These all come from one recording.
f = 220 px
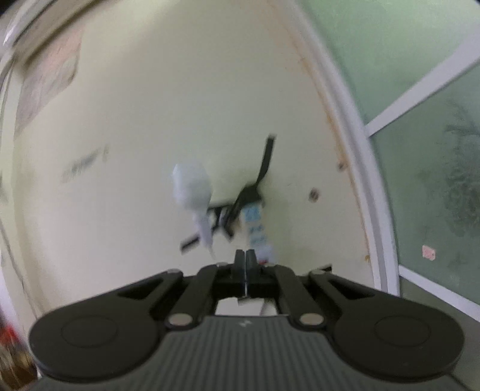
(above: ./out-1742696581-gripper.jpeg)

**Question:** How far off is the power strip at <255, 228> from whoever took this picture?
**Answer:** 0.453m

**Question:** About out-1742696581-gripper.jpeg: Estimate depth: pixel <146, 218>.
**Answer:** 0.519m

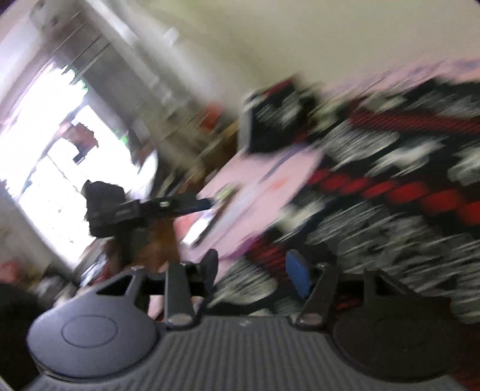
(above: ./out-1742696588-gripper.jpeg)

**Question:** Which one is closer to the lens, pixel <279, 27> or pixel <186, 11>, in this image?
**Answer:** pixel <279, 27>

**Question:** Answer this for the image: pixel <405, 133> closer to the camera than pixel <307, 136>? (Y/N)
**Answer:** Y

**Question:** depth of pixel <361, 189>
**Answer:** 0.229m

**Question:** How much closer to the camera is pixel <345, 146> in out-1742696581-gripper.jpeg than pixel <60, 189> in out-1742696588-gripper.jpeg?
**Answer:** 1.357m

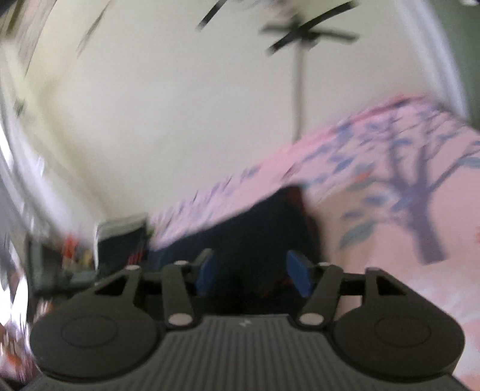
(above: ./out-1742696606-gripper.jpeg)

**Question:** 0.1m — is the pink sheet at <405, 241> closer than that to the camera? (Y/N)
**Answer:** N

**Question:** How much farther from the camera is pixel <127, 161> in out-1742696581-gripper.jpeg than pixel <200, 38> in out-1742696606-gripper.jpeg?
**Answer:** 0.078m

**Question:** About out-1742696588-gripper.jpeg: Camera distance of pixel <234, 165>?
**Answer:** 0.699m

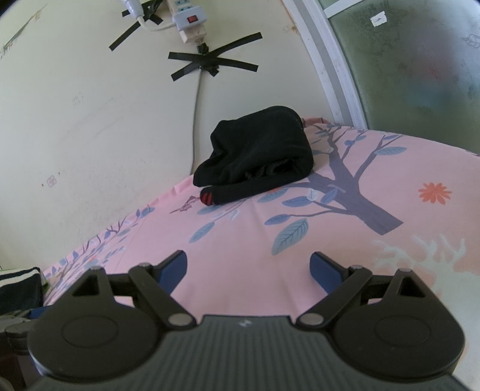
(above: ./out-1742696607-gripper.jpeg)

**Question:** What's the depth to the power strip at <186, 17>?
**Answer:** 0.333m

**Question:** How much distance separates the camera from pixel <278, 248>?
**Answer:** 0.193m

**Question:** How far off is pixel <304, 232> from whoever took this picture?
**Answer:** 0.196m

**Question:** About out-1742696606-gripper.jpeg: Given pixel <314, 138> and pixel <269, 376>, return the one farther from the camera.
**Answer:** pixel <314, 138>

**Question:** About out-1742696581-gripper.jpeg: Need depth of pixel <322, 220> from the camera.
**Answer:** 0.485m

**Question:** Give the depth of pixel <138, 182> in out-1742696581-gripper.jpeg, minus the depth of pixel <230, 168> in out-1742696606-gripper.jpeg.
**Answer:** -0.117m

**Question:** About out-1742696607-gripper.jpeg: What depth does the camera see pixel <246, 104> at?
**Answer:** 0.491m

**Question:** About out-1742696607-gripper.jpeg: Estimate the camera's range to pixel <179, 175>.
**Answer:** 0.514m

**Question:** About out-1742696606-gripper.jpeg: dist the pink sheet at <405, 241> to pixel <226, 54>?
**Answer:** 0.521m

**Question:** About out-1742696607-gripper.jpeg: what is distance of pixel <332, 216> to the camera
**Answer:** 0.197m

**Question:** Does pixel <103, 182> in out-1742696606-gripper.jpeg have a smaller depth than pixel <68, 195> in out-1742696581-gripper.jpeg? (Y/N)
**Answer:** N

